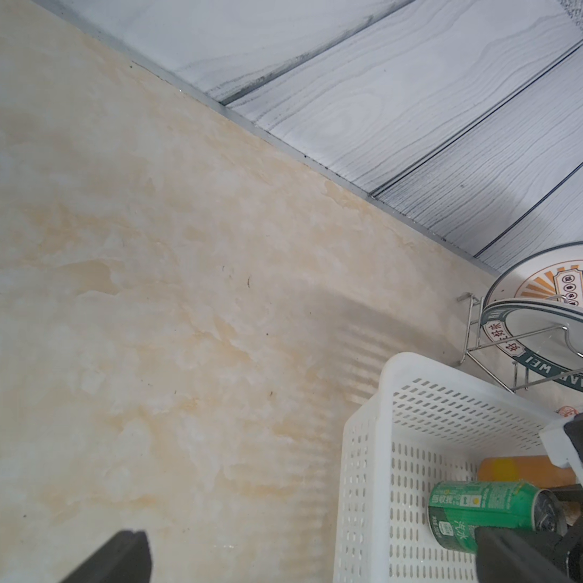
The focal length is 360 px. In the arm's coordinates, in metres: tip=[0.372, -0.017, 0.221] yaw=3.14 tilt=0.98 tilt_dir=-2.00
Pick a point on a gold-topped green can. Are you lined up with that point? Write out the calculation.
Gold-topped green can: pixel (476, 503)
Going straight down, the gripper lands at: (150, 508)
Offset right in the picture ≈ 0.279 m
Offset up in the picture ≈ 0.000 m
Picture right, in the arm's axes = (cos(yaw), sin(yaw)) = (cos(3.14), sin(3.14)) = (-1.000, 0.002)
Picture up, in the arm's axes = (-sin(yaw), cos(yaw)) = (-0.002, -1.000)
Move = offset right * picture right + offset up * picture up = 0.279 * (-1.000, 0.002) + 0.000 * (-0.002, -1.000) = (-0.279, 0.001) m
Goal = tip + move = (0.372, -0.017) + (-0.279, 0.001) = (0.093, -0.016) m
Distance to move = sqrt((-0.279)^2 + 0.001^2) = 0.279 m
Lined up (within 0.02 m)? 0.279 >= 0.02, so no
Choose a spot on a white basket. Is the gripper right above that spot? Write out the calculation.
White basket: pixel (437, 419)
Going straight down, the gripper lands at: (150, 508)
Offset right in the picture ≈ 0.263 m
Offset up in the picture ≈ 0.075 m
Picture right, in the arm's axes = (cos(yaw), sin(yaw)) = (cos(3.14), sin(3.14)) = (-1.000, 0.002)
Picture up, in the arm's axes = (-sin(yaw), cos(yaw)) = (-0.002, -1.000)
Move = offset right * picture right + offset up * picture up = 0.263 * (-1.000, 0.002) + 0.075 * (-0.002, -1.000) = (-0.263, -0.074) m
Goal = tip + move = (0.372, -0.017) + (-0.263, -0.074) = (0.109, -0.091) m
Distance to move = sqrt((-0.263)^2 + (-0.074)^2) = 0.273 m
Lined up (within 0.02 m)? 0.273 >= 0.02, so no
